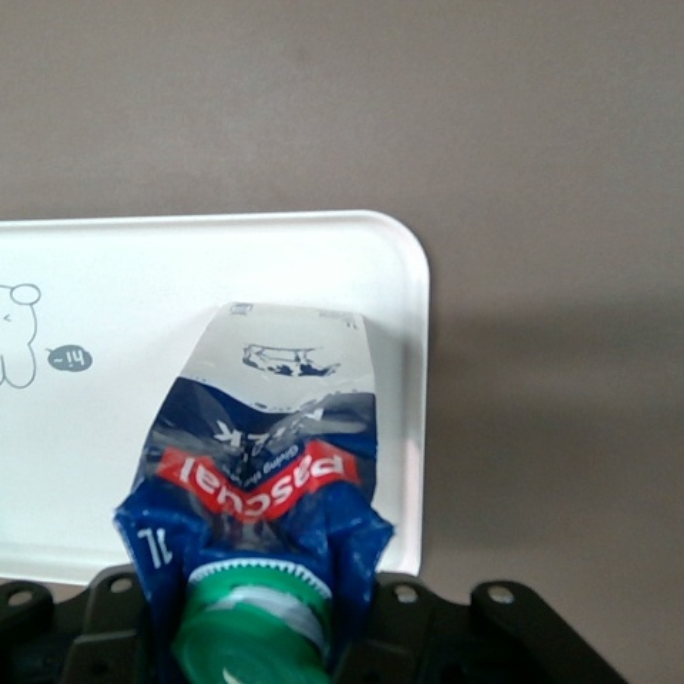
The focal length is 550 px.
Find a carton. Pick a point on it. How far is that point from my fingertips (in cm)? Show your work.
Where the fingertips would meet: at (260, 545), depth ≈ 16.4 cm
Carton: at (264, 456), depth ≈ 13.4 cm
Forward = object depth - fingertip depth = 13.4 - 16.4 = -3.0 cm
Right of the fingertips ≈ 0.3 cm
Down from the fingertips ≈ -3.3 cm
Total distance = √(forward² + right² + down²) = √((-3.0)² + 0.3² + (-3.3)²) = 4.5 cm
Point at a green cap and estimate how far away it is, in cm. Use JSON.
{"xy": [255, 630], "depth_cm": 9.9}
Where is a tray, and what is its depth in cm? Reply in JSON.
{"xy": [53, 428], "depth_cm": 33.7}
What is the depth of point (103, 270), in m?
0.310
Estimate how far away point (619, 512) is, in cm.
28.9
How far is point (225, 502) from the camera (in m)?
0.117
